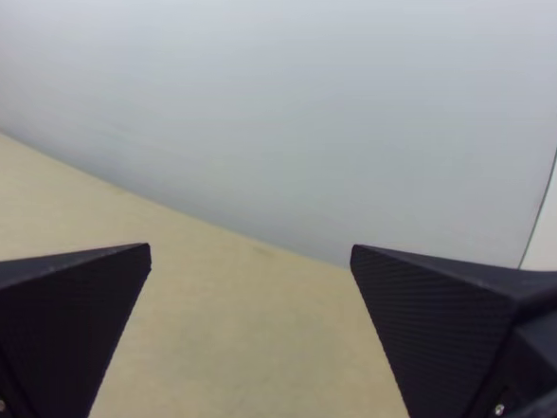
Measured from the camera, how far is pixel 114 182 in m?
0.640

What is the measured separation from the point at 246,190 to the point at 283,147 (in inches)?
4.22

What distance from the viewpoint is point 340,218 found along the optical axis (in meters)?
0.614

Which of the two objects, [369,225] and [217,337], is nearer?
[217,337]

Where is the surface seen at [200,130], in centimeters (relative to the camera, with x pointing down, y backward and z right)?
(-14.9, -59.7, -14.9)

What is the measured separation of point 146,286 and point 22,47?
0.769 m

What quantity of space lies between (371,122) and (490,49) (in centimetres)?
31.6

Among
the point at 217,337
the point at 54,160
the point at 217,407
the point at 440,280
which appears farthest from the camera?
the point at 54,160

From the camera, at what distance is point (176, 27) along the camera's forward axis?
54.9 centimetres

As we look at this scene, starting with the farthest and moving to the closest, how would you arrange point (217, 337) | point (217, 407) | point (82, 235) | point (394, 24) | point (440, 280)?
1. point (394, 24)
2. point (82, 235)
3. point (217, 337)
4. point (217, 407)
5. point (440, 280)

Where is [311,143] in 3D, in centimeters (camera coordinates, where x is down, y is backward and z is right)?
(-11.8, -58.5, 6.0)

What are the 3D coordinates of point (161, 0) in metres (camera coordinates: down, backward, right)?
(-0.423, -0.535, -0.236)

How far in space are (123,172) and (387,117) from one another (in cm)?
54.4

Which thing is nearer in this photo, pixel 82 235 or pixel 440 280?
pixel 440 280

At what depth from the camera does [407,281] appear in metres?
0.079

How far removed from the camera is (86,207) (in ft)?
1.492

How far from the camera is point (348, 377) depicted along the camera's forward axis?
0.942ft

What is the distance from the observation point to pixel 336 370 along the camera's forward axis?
11.67 inches

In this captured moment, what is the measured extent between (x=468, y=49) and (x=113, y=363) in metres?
0.729

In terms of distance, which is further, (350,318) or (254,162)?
(254,162)

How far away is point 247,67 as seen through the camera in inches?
22.02

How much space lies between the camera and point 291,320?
1.188 ft

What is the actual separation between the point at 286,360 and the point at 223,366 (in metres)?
0.065
